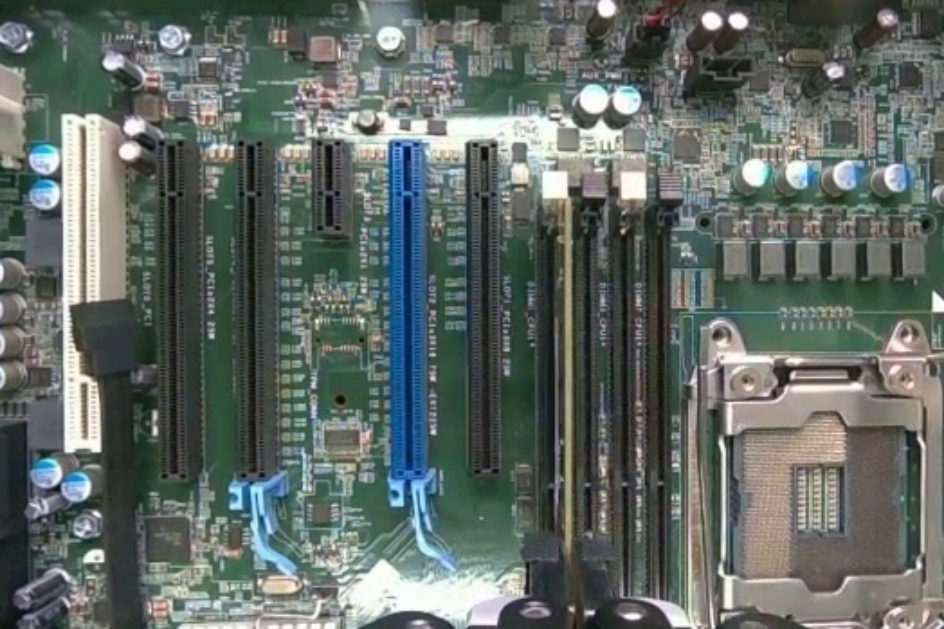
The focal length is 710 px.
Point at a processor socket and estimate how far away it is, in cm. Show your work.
Pixel: (820, 444)
Endpoints: (702, 496), (942, 487)
Size in pixels = sqrt((942 - 702)^2 + (496 - 487)^2) = 240 px
Actual size ≈ 7.1 cm
Depth = focal length * actual size / size in pixels = 710 * 7.1 / 240 = 21.0 cm
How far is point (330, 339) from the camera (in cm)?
19.5
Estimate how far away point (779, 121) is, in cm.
20.3
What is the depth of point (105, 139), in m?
0.180
